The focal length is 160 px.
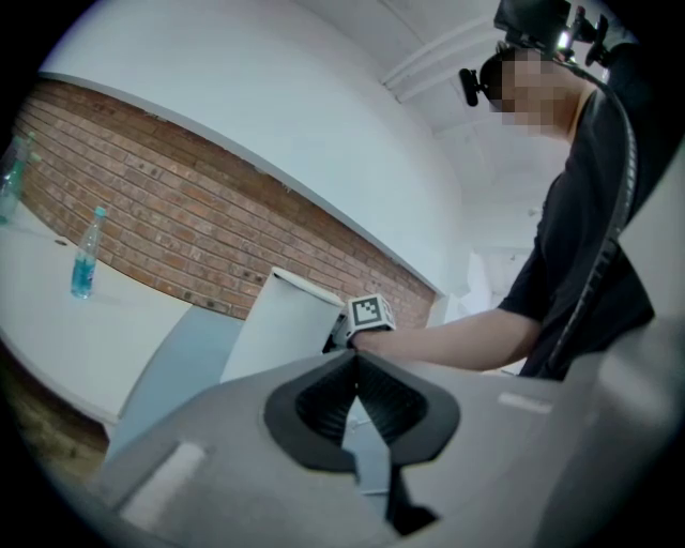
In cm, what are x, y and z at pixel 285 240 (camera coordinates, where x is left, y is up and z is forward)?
(31.2, 14.7, 75.4)

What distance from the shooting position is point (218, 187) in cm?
54.0

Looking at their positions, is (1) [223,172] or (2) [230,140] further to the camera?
(1) [223,172]

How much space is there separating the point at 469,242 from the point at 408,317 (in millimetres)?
1264

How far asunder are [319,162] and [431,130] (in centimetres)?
171.0

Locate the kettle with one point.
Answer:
(280, 328)

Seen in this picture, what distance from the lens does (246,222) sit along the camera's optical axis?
636mm

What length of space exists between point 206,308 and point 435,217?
5.965ft

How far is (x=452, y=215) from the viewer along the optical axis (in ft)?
5.595

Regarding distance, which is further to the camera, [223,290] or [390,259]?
[390,259]

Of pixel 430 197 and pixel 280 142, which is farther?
pixel 430 197

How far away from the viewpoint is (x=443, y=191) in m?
1.534

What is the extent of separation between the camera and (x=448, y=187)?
163.4cm

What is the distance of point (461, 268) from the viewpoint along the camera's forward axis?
1.659 meters

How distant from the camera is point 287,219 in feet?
2.459

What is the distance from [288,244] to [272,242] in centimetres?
8.0

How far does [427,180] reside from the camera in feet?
4.273

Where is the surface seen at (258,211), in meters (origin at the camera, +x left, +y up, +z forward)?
(0.416, 0.272, 0.662)
